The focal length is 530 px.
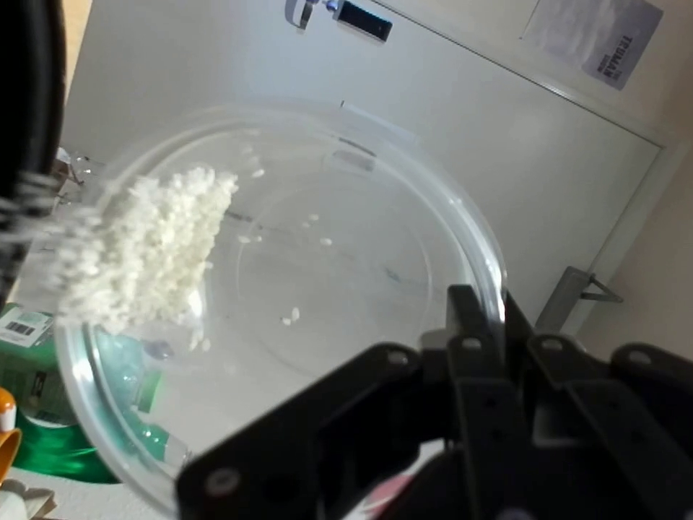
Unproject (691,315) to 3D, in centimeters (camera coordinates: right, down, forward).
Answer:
(126.6, 20.6, 187.1)

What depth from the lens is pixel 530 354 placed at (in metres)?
0.120

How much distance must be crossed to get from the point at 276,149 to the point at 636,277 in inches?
93.14

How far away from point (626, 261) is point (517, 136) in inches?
30.46

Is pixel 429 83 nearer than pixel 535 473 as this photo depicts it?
No

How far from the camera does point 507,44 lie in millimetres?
1912

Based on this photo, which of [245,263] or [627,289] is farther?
[627,289]

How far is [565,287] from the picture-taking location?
233.0 cm

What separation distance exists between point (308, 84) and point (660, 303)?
160.2cm

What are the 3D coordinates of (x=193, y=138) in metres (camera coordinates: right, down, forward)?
(-0.049, -0.039, 0.175)

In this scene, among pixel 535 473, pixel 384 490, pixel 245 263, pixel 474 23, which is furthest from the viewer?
pixel 474 23

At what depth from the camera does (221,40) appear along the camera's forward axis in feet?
6.206

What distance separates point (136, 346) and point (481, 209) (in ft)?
6.875

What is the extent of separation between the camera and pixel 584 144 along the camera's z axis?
6.802ft

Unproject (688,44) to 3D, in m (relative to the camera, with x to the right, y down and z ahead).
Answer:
(1.286, -0.812, 1.919)

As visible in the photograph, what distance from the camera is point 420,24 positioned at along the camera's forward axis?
187.8cm

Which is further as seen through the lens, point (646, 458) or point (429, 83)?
point (429, 83)

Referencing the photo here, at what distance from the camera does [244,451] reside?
0.091 meters

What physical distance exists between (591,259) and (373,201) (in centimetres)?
236.0

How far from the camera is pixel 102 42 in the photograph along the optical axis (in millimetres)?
1899

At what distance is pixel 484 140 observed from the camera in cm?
205.6

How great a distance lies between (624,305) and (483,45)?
1.236m

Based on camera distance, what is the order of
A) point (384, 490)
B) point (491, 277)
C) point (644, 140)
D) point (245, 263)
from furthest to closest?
point (644, 140), point (245, 263), point (491, 277), point (384, 490)
